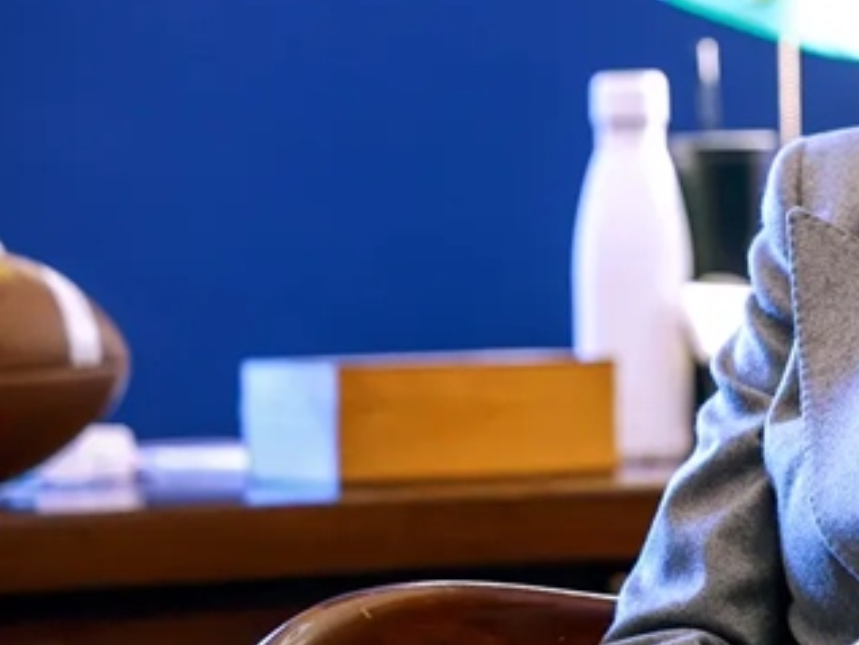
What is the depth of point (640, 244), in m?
4.389
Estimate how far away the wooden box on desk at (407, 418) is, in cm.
411.1
